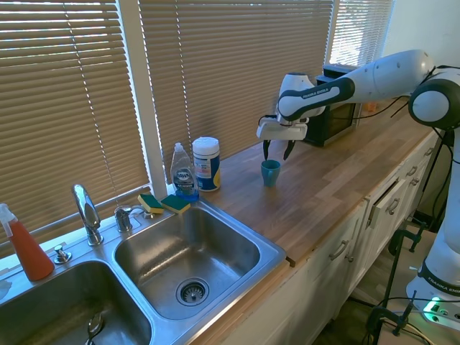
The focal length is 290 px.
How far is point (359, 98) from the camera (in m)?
0.792
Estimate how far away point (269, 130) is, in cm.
108.9
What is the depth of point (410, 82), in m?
0.697
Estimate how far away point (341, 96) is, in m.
0.793
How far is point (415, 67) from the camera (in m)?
0.677
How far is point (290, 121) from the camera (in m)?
0.937
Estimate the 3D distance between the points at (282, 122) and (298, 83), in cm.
15.1
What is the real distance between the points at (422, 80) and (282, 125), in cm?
47.2
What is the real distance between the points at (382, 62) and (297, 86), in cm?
29.6
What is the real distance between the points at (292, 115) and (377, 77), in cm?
25.6
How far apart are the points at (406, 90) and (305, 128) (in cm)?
42.1
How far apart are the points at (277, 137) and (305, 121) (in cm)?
12.0
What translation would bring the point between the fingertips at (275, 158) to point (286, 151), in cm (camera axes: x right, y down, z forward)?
4.3, -2.9, -0.7
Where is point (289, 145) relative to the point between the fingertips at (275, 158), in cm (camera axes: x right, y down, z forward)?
4.9, -5.0, -3.3
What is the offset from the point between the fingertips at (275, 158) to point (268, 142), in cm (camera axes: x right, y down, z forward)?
-3.8, -5.8, -6.4
